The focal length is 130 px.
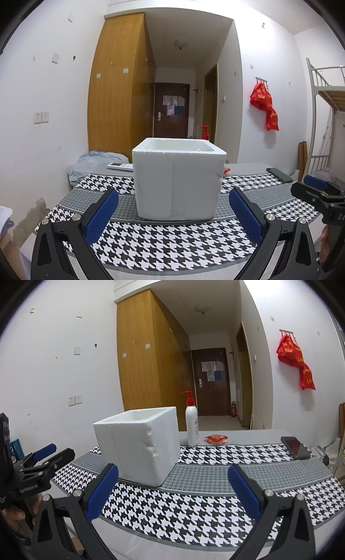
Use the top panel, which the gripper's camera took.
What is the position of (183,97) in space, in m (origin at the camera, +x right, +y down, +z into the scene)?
(0.303, -1.591, 3.796)

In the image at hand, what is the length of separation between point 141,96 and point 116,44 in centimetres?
95.0

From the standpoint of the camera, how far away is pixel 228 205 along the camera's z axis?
1.074 feet

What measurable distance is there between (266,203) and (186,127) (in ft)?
12.48

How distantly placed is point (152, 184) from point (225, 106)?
1888 millimetres

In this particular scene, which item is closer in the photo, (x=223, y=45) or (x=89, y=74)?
(x=89, y=74)

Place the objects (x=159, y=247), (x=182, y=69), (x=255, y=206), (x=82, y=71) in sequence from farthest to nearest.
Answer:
(x=182, y=69), (x=82, y=71), (x=159, y=247), (x=255, y=206)

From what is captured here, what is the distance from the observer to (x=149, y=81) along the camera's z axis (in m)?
2.54

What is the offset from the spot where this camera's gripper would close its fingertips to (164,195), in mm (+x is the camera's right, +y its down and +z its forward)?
(-18, 55, 121)

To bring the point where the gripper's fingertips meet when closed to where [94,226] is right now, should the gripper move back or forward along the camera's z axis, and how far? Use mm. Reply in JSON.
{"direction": "back", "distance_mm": 66}

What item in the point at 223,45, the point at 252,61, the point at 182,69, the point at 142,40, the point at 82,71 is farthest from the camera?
the point at 182,69

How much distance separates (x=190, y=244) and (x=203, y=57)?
3519 millimetres

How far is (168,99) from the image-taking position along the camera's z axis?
3.79 meters

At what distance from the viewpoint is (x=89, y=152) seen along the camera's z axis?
1428 mm

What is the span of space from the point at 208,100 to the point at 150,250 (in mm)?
2993

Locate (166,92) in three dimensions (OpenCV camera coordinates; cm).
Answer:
(-19.9, -174.7, 373.7)

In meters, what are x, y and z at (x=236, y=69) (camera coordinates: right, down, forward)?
(0.820, -1.038, 1.342)

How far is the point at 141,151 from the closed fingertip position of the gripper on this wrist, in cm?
12.0

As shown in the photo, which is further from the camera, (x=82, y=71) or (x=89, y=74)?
(x=89, y=74)

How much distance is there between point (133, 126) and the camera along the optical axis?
153.2cm

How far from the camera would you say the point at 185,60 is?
2.96 meters

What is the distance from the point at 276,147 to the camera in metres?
1.47

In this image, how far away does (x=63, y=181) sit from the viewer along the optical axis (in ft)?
3.05

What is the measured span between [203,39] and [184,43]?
1.331ft

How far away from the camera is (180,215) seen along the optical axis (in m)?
0.27

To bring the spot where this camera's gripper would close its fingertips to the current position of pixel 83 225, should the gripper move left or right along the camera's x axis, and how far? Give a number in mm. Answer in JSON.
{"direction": "left", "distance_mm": 54}

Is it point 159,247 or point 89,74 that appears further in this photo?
point 89,74
